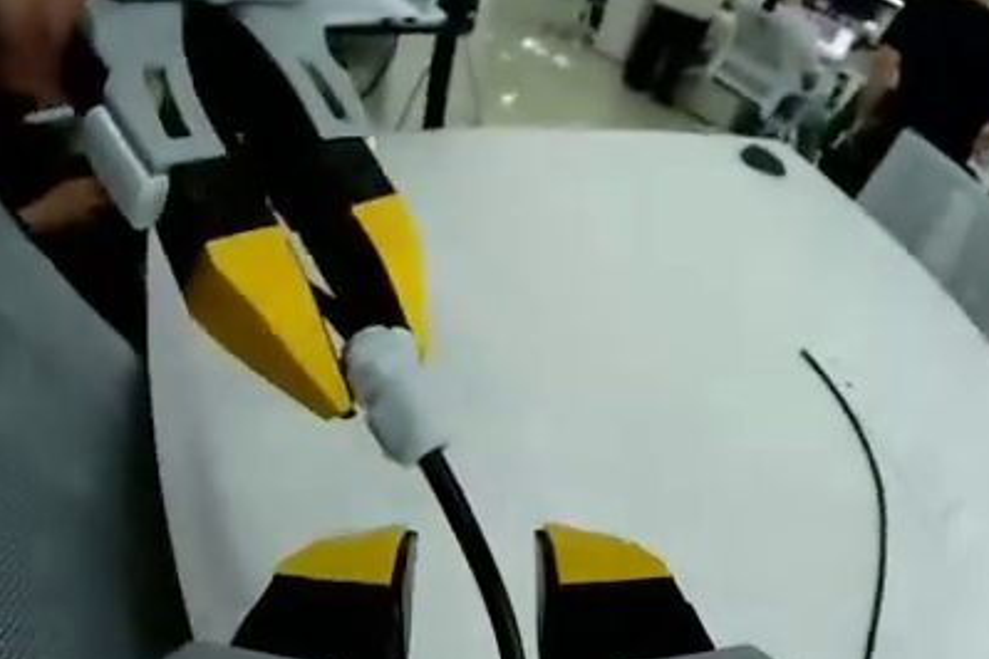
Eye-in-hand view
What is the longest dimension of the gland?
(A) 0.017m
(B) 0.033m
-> B
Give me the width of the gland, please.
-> 0.017m
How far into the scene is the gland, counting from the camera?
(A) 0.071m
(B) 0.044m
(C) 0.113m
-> C
